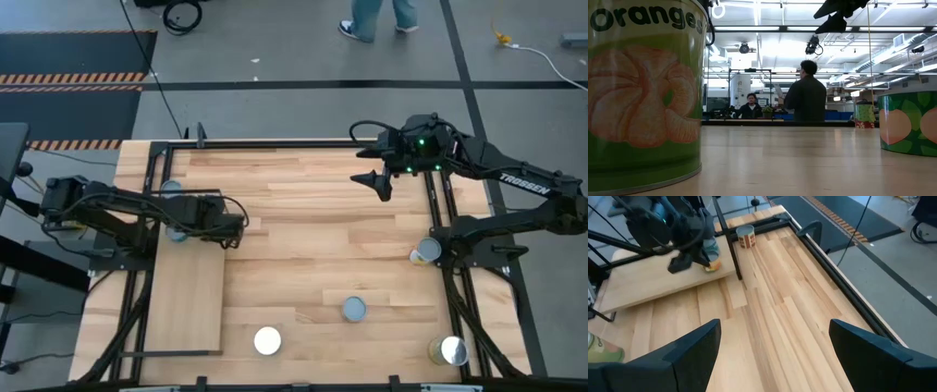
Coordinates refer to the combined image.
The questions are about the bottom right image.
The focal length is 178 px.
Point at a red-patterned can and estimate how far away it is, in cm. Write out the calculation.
Position in the image: (746, 236)
Edge pixels: (744, 225), (747, 247)
Size in the image = sqrt((747 - 744)**2 + (247 - 225)**2) = 22 px
Physical size ~ 8.1 cm
Distance from the camera = focal length * physical size / size in the image = 178 * 8.1 / 22 = 65.5 cm
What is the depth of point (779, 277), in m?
0.54
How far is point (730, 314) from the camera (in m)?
0.48
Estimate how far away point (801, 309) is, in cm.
46.5
